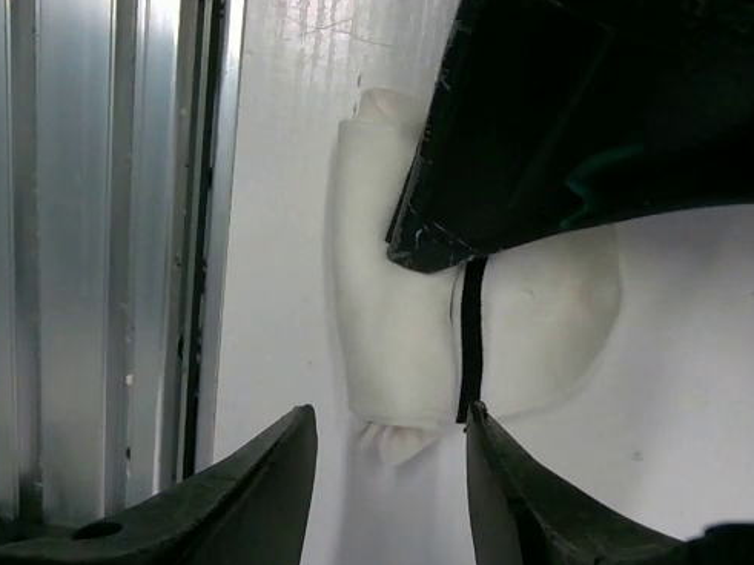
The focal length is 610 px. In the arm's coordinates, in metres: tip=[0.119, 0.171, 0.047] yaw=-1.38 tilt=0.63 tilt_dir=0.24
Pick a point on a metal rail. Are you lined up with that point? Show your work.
Metal rail: pixel (62, 214)
Where the gripper would land, going straight down: (394, 397)
Gap right in the picture ≈ -0.101 m
Gap up in the picture ≈ 0.049 m
Picture right, in the arm's axes = (cos(yaw), sin(yaw)) = (cos(-1.38), sin(-1.38)) = (0.190, -0.982)
Picture up, in the arm's axes = (-sin(yaw), cos(yaw)) = (0.982, 0.190)
Move = gap right × picture right + gap up × picture up = -0.101 × (0.190, -0.982) + 0.049 × (0.982, 0.190) = (0.029, 0.108) m
Goal = tip + move = (0.119, 0.171) + (0.029, 0.108) = (0.148, 0.279) m
Length of the move = √(0.029² + 0.108²) = 0.112 m
Lined up (within 0.02 m)? 0.112 ≥ 0.02, so no
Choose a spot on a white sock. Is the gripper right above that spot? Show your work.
White sock: pixel (395, 344)
Where the gripper would land, going straight down: (394, 397)
Gap right in the picture ≈ 0.001 m
Gap up in the picture ≈ 0.014 m
Picture right, in the arm's axes = (cos(yaw), sin(yaw)) = (cos(-1.38), sin(-1.38)) = (0.190, -0.982)
Picture up, in the arm's axes = (-sin(yaw), cos(yaw)) = (0.982, 0.190)
Move = gap right × picture right + gap up × picture up = 0.001 × (0.190, -0.982) + 0.014 × (0.982, 0.190) = (0.014, 0.002) m
Goal = tip + move = (0.119, 0.171) + (0.014, 0.002) = (0.133, 0.173) m
Length of the move = √(0.014² + 0.002²) = 0.014 m
Lined up (within 0.02 m)? 0.014 < 0.02, so yes
